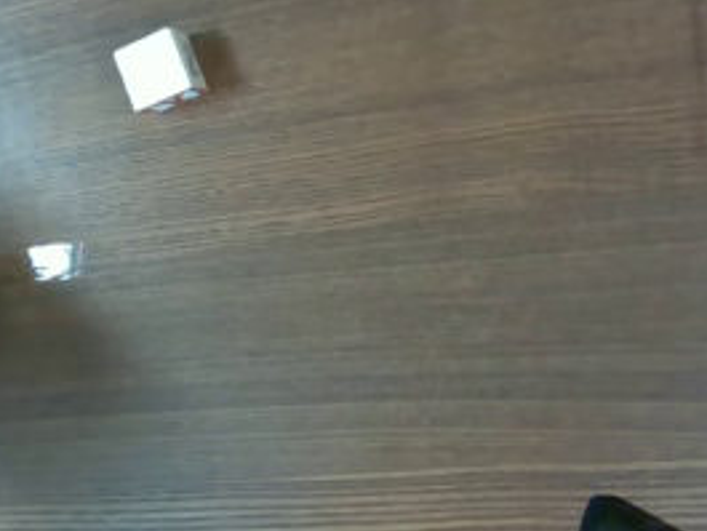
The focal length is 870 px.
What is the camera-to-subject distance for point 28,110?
0.43 metres

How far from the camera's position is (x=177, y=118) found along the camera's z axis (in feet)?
1.38

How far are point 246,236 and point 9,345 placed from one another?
145 millimetres

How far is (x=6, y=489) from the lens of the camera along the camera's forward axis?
0.45 meters

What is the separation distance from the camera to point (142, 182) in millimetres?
426

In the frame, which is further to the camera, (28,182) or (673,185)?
(28,182)

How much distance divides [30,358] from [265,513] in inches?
5.74

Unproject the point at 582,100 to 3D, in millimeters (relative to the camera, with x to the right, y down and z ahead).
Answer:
(96, -72, 403)

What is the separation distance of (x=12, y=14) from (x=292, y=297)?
20.7 cm

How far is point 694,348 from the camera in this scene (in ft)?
1.35

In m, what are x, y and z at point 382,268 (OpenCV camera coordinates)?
(0.011, 0.001, 0.420)

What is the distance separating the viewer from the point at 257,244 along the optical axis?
0.42 m

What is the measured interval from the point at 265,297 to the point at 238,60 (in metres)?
0.12

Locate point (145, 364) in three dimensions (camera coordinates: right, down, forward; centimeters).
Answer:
(-10.7, 5.1, 43.6)

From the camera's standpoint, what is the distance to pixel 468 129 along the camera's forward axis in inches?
16.09

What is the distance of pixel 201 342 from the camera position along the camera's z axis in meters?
0.43

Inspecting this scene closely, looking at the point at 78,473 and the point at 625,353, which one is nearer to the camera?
the point at 625,353

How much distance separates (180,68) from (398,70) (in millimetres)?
100

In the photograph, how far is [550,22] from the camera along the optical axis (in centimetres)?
40.1

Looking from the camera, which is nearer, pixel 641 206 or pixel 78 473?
pixel 641 206

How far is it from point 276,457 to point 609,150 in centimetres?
20.8
